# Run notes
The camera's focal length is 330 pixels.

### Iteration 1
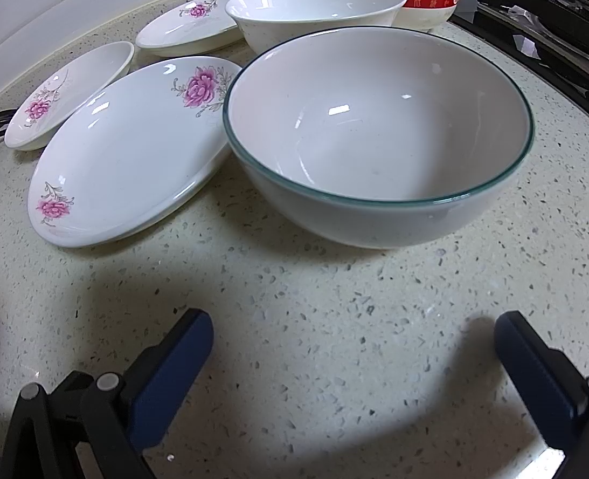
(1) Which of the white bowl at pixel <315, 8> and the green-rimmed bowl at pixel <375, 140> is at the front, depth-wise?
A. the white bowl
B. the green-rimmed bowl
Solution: B. the green-rimmed bowl
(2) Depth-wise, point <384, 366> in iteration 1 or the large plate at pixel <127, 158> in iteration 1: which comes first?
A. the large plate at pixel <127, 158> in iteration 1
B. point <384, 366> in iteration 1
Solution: B. point <384, 366> in iteration 1

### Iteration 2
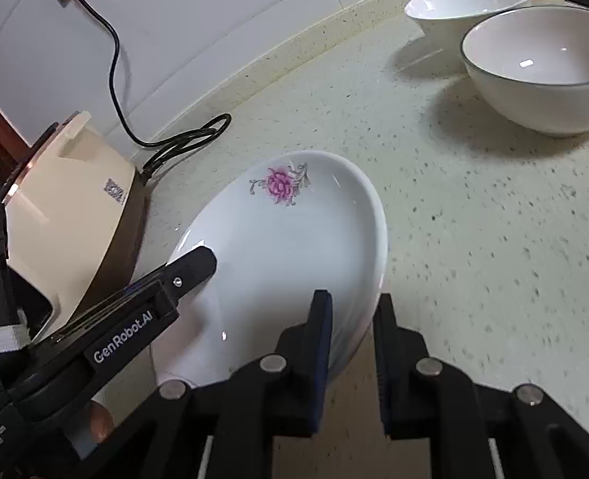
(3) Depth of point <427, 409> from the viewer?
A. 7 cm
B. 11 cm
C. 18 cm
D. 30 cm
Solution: A. 7 cm

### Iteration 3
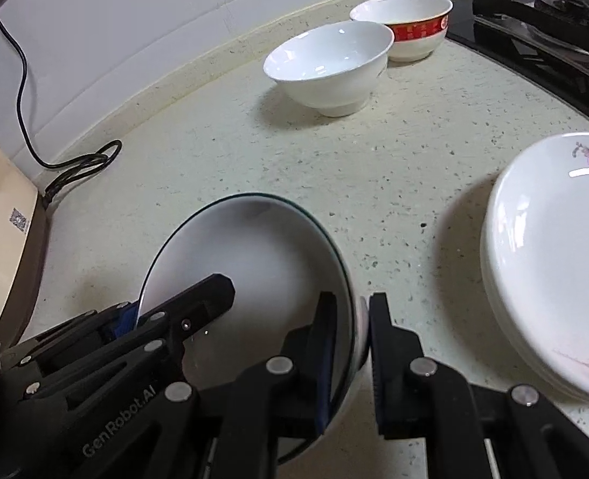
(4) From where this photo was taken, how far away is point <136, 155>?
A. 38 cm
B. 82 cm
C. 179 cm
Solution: A. 38 cm
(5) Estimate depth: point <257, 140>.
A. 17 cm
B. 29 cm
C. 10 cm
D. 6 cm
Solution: B. 29 cm
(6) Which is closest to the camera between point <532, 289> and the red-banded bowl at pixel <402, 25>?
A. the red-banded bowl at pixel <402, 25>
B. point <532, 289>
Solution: B. point <532, 289>

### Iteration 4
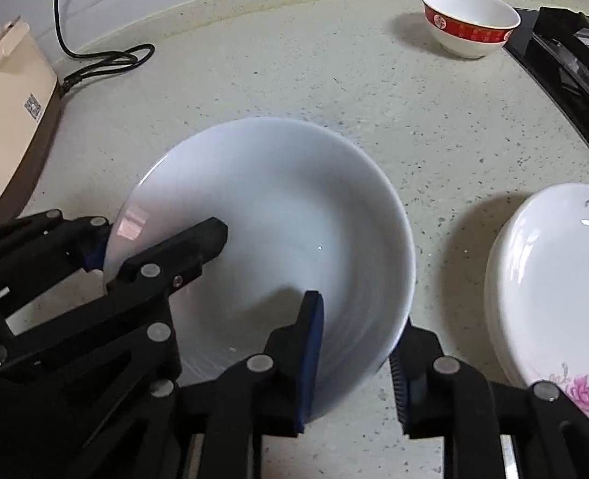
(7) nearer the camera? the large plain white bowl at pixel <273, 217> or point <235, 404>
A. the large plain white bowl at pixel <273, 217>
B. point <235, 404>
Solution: B. point <235, 404>
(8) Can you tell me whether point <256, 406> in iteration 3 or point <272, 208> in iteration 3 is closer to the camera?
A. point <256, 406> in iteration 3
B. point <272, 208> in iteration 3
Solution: A. point <256, 406> in iteration 3

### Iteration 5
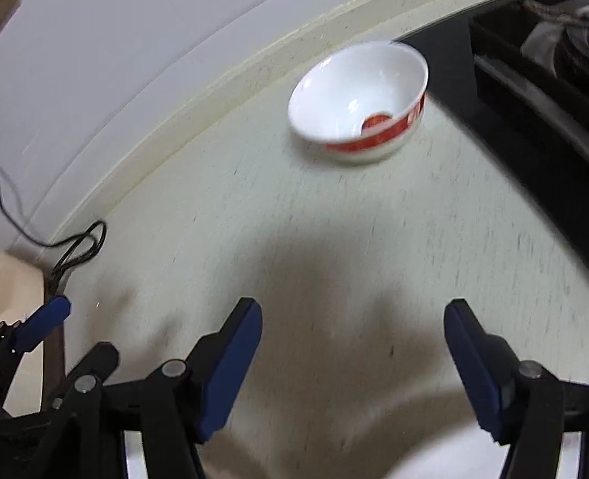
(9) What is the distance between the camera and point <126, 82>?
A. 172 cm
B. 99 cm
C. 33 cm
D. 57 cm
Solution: C. 33 cm
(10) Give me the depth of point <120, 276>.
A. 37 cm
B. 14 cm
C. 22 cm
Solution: A. 37 cm
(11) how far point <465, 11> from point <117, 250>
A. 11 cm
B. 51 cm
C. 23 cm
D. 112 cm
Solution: B. 51 cm

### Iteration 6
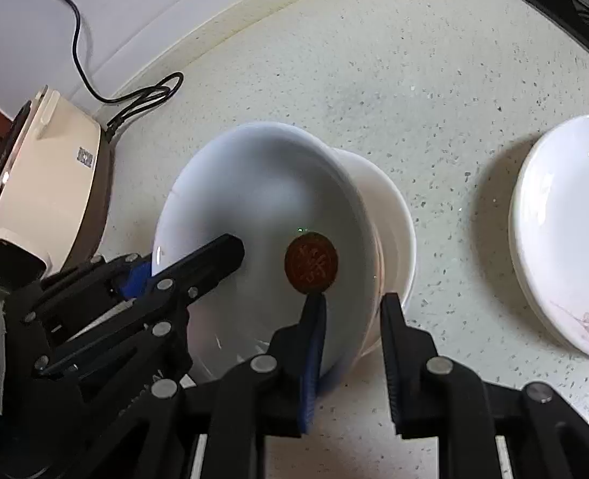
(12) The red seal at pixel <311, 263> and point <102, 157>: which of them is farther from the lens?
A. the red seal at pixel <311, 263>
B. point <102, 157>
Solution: B. point <102, 157>
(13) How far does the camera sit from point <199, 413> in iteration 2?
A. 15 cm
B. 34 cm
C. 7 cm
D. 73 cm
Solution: C. 7 cm
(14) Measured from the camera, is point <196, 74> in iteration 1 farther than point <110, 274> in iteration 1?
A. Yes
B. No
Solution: A. Yes
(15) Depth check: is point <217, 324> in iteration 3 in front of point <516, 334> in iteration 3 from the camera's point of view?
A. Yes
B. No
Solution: B. No
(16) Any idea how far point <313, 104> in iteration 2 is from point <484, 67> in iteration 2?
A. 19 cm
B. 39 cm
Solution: A. 19 cm
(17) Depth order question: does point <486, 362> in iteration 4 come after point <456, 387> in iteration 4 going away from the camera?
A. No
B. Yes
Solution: B. Yes
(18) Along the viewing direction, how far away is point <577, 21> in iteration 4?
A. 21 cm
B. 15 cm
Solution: A. 21 cm
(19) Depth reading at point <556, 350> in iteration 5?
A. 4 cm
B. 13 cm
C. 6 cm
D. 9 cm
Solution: B. 13 cm
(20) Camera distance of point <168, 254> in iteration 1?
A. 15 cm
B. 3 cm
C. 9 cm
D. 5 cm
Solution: A. 15 cm
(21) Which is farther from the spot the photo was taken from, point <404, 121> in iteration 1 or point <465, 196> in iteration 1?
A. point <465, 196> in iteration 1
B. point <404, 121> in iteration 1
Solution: B. point <404, 121> in iteration 1
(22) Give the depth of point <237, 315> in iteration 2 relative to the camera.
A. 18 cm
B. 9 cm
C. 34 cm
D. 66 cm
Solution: A. 18 cm
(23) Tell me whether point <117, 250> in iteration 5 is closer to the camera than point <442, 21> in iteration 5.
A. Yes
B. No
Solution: B. No
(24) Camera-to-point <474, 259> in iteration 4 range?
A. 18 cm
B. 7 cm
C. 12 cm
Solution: A. 18 cm
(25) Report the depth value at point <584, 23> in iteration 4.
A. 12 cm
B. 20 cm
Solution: B. 20 cm
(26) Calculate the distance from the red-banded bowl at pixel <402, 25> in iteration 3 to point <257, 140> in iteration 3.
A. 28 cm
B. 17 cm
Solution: B. 17 cm
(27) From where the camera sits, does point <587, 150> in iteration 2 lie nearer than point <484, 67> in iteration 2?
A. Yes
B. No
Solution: A. Yes
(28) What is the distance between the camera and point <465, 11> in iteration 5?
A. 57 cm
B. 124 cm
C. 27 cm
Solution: C. 27 cm
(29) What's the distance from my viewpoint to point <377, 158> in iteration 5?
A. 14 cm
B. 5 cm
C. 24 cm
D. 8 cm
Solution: C. 24 cm
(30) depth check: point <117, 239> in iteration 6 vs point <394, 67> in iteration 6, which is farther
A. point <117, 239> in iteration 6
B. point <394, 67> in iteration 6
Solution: A. point <117, 239> in iteration 6
